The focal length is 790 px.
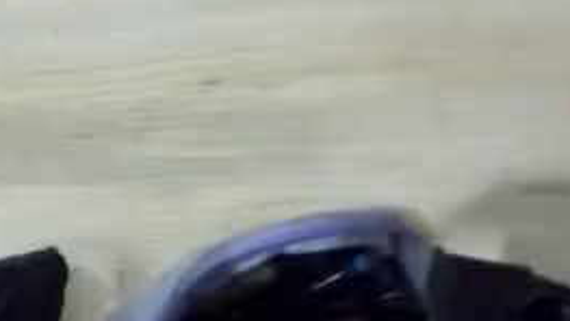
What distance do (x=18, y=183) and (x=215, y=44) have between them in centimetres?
13.8

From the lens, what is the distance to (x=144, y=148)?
42.6cm

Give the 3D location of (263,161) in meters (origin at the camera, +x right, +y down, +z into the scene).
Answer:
(-0.012, 0.001, 0.407)

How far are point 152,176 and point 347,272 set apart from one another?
12.9 centimetres

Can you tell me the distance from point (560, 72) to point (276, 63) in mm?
136

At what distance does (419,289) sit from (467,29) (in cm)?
13.0

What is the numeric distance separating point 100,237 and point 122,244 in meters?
0.014

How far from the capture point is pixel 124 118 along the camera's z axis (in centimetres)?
43.2

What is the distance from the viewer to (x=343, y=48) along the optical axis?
40.4 cm

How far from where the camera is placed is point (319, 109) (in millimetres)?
403

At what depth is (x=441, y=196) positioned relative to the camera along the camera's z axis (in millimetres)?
381

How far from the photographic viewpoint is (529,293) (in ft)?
0.521

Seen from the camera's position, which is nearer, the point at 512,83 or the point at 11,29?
the point at 512,83

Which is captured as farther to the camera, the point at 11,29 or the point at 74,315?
the point at 11,29

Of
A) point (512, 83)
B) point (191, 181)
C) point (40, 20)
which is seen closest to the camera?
point (512, 83)

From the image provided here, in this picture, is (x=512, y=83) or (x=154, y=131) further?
(x=154, y=131)

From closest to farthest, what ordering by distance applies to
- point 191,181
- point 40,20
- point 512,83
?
point 512,83 → point 191,181 → point 40,20

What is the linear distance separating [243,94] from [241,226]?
6.9 cm

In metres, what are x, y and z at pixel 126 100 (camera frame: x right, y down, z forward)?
(-0.087, -0.032, 0.433)

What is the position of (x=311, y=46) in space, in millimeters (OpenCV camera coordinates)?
(13, -57, 409)

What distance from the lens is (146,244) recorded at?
1.370 ft

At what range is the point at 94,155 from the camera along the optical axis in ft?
1.423

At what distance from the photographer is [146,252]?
1.368 feet
